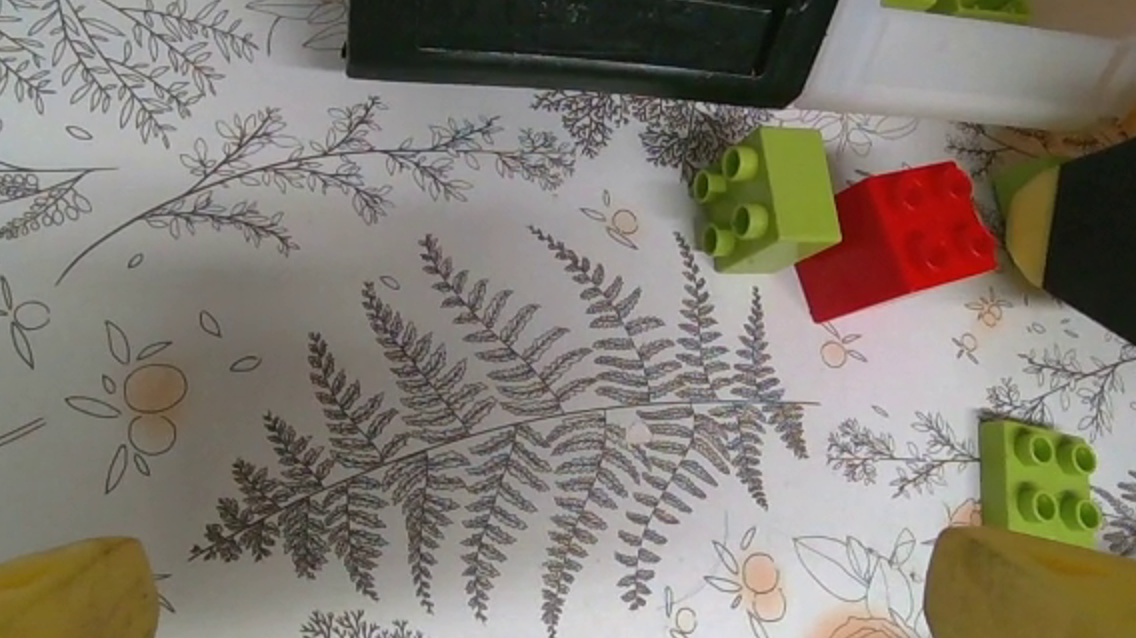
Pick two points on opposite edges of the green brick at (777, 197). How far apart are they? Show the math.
True size ≈ 3.6 cm
Endpoints: (702, 213), (831, 186)
Size in the image = √((831 - 702)² + (213 - 186)²) = 132 px
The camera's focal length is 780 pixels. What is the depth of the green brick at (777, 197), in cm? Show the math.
Depth = focal length × true size / size in the image = 780 × 3.6 / 132 = 21.3 cm
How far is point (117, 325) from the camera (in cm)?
17.3
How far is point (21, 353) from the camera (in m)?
0.17
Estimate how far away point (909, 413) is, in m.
0.23
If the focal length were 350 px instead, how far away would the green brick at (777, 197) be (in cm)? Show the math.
Depth = focal length × true size / size in the image = 350 × 3.6 / 132 = 9.5 cm
